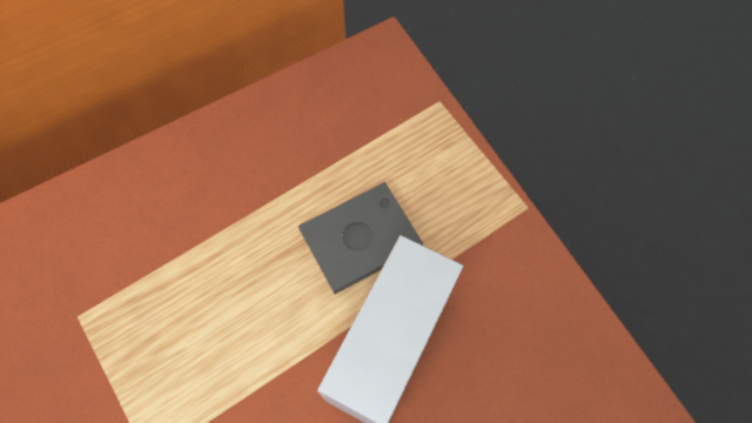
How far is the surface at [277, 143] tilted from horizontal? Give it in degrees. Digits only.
0

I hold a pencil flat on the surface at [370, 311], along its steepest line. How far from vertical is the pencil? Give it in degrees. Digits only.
90

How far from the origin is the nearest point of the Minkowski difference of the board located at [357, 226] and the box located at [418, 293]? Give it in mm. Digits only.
9

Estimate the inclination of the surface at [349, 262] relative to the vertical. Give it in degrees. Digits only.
90

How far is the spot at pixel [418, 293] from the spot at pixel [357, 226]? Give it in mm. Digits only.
190

